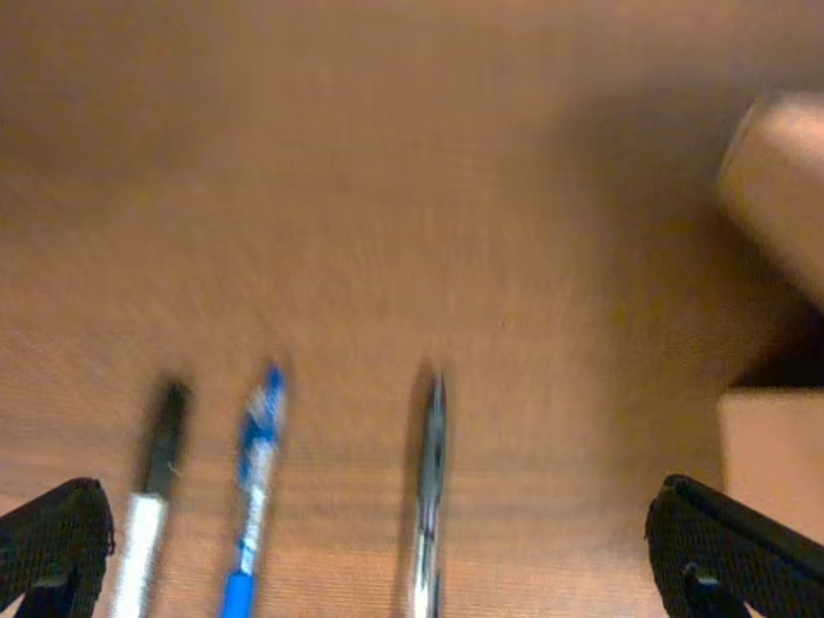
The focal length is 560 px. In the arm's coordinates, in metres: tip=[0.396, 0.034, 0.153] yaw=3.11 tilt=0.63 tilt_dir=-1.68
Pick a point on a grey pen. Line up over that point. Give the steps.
Grey pen: at (431, 474)
Where the gripper would land: (364, 444)
Offset right in the picture: about 0.029 m
Offset up in the picture: about -0.012 m
Picture right, in the arm's axes = (cos(yaw), sin(yaw)) = (cos(3.11), sin(3.11)) = (-1.000, 0.032)
Picture up, in the arm's axes = (-sin(yaw), cos(yaw)) = (-0.032, -1.000)
Move = offset right * picture right + offset up * picture up = 0.029 * (-1.000, 0.032) + (-0.012) * (-0.032, -1.000) = (-0.029, 0.013) m
New position = tip + move = (0.396, 0.034) + (-0.029, 0.013) = (0.367, 0.047) m
Distance to move = sqrt((-0.029)^2 + 0.013^2) = 0.032 m
Lined up already (within 0.02 m)? 0.032 >= 0.02, so no
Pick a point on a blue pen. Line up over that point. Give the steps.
Blue pen: at (263, 421)
Where the gripper would land: (364, 444)
Offset right in the picture: about -0.045 m
Offset up in the picture: about 0.011 m
Picture right, in the arm's axes = (cos(yaw), sin(yaw)) = (cos(3.11), sin(3.11)) = (-1.000, 0.032)
Picture up, in the arm's axes = (-sin(yaw), cos(yaw)) = (-0.032, -1.000)
Move = offset right * picture right + offset up * picture up = -0.045 * (-1.000, 0.032) + 0.011 * (-0.032, -1.000) = (0.045, -0.012) m
New position = tip + move = (0.396, 0.034) + (0.045, -0.012) = (0.441, 0.022) m
Distance to move = sqrt(0.045^2 + (-0.012)^2) = 0.047 m
Lined up already (within 0.02 m)? 0.047 >= 0.02, so no
